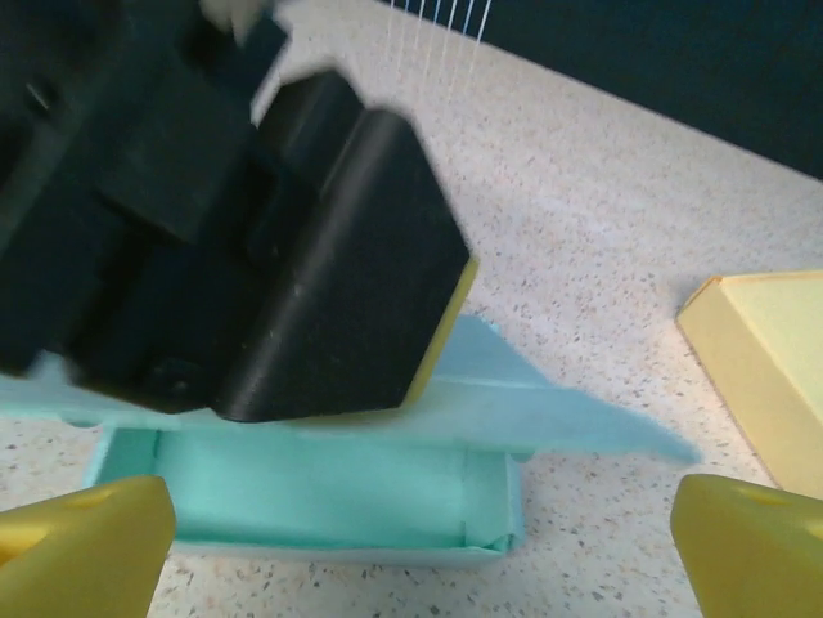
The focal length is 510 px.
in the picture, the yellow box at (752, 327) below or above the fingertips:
Above.
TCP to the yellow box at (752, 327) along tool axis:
17 centimeters.
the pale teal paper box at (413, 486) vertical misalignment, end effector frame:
Down: 10 centimeters.
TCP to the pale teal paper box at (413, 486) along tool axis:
10 centimeters.
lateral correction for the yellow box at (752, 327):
Right.
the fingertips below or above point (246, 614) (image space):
Above.
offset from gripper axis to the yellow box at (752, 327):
Right: 18 centimeters, then down: 6 centimeters.
